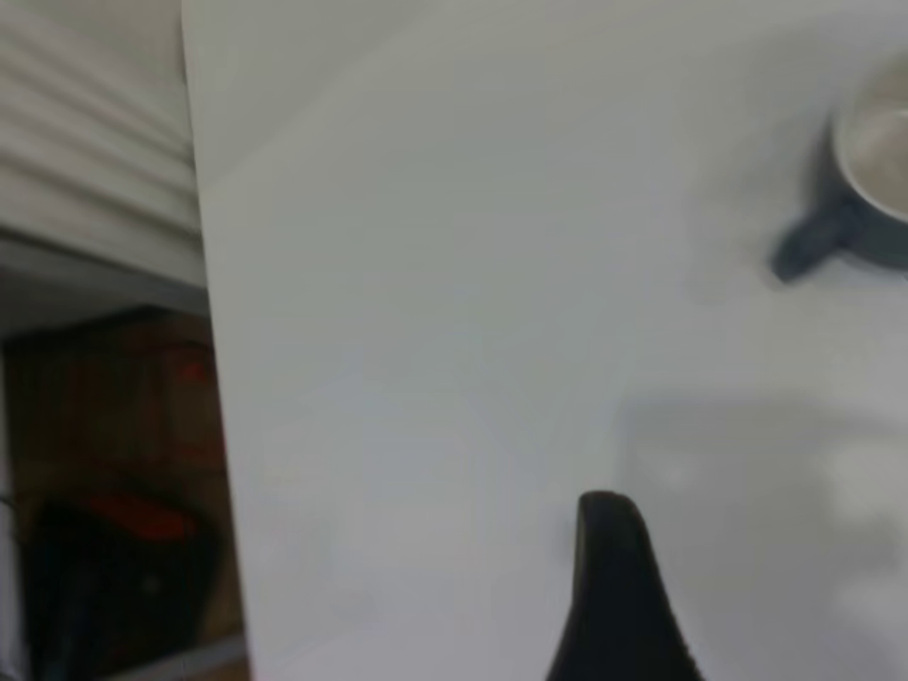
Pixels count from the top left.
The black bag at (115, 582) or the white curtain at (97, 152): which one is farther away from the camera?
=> Farther: the black bag
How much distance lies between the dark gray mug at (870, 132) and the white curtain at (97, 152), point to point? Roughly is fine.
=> About 46 cm.
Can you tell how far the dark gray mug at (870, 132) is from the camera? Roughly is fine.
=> It's roughly 44 cm from the lens.
